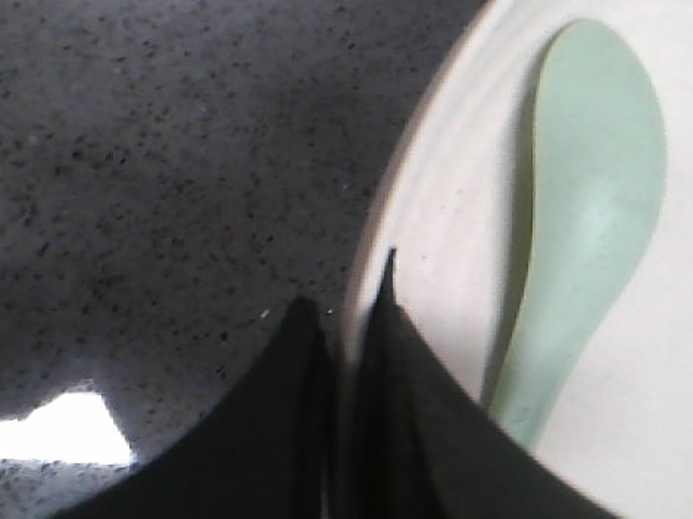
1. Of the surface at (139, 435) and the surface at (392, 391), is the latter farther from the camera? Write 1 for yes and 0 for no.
0
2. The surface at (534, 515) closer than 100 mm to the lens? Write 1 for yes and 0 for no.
1
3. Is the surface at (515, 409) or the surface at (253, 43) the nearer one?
The surface at (515, 409) sits closer.
